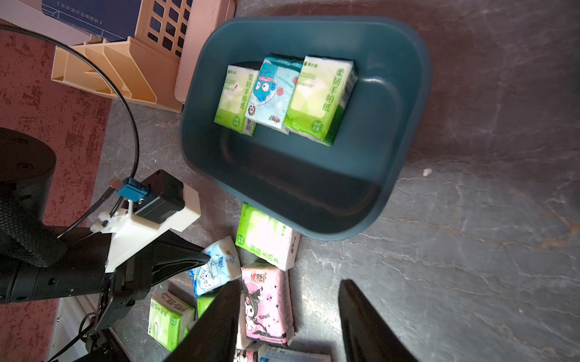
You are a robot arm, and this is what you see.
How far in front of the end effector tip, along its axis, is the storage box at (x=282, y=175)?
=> 6.4 inches
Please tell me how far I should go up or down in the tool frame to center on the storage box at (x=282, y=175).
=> down 0.8 inches
